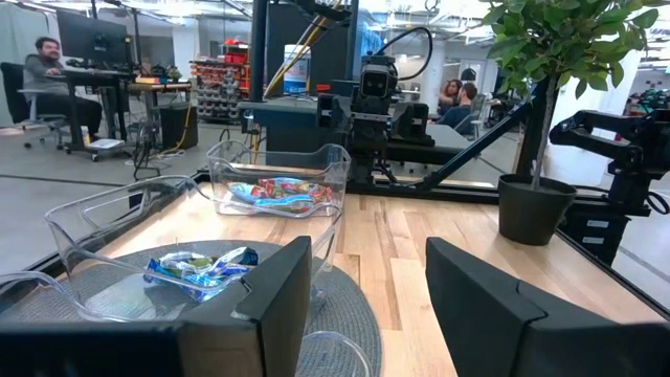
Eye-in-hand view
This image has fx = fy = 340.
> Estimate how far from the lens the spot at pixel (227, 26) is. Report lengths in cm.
411
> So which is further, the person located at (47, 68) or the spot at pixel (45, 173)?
person located at (47, 68)
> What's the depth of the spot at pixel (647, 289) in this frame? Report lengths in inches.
17
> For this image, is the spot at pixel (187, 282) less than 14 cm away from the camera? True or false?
False.
